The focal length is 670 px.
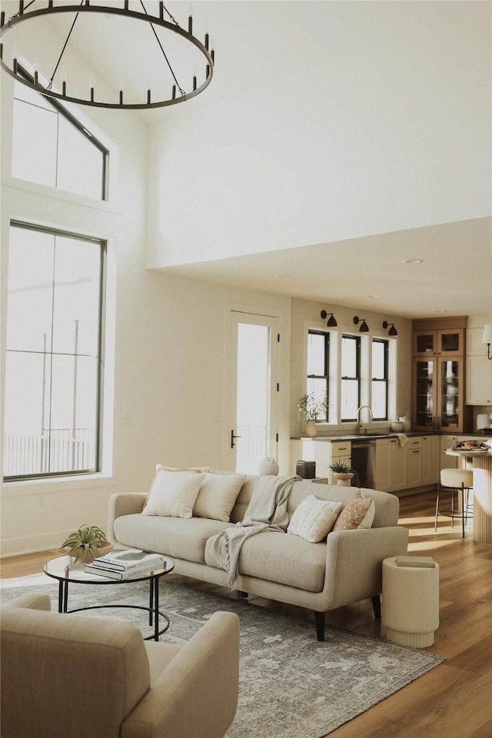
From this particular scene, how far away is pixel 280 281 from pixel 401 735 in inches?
198

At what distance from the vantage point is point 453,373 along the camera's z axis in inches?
393

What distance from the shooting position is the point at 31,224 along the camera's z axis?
18.7 feet

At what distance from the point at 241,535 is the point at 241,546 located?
99mm

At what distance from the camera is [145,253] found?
6570 millimetres

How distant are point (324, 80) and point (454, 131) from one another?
1.23 meters

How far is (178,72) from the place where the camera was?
19.4 ft

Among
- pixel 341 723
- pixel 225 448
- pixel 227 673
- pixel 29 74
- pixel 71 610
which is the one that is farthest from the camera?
pixel 225 448

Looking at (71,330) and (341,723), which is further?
(71,330)

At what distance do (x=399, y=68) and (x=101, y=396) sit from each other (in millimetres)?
3769

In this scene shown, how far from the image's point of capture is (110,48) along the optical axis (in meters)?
5.83

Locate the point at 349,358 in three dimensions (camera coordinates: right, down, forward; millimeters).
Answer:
(1449, -145, 9344)

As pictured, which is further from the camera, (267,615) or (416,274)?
(416,274)

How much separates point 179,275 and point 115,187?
108 centimetres

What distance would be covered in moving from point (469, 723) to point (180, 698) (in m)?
1.57

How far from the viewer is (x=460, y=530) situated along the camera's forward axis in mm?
6828

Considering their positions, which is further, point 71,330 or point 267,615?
point 71,330

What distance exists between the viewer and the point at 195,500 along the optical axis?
16.0 ft

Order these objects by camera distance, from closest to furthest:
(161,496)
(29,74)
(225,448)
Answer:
(161,496)
(29,74)
(225,448)

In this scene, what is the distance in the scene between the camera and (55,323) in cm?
591

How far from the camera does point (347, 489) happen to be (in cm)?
437

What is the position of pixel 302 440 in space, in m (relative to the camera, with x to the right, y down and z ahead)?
(0.68, 0.86, 8.02)

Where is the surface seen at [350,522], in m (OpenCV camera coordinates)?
(0.62, 0.92, 3.99)
